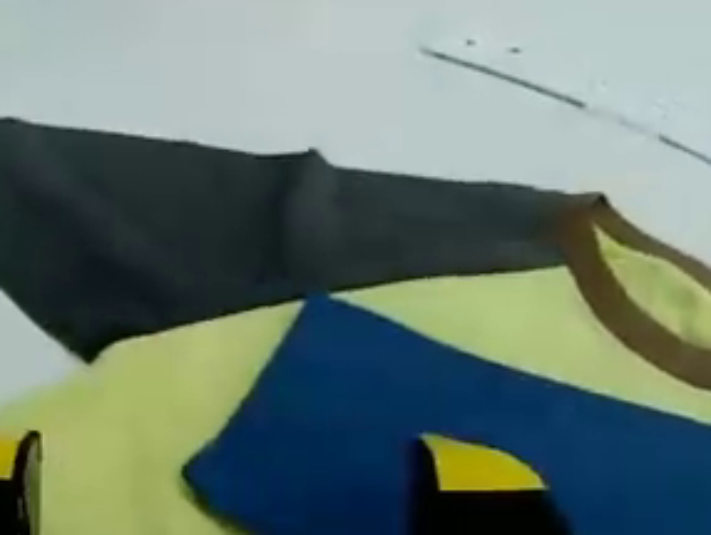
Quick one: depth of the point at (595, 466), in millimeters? Close to 152 millimeters.
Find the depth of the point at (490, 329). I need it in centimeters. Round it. I'd estimate 19 centimeters.
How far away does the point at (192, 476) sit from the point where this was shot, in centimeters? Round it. Its depth is about 15 centimeters.
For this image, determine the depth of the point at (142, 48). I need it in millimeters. The point at (142, 48) sits about 379 millimeters away.
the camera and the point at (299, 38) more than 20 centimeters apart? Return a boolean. true
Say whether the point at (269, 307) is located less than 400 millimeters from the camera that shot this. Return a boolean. true
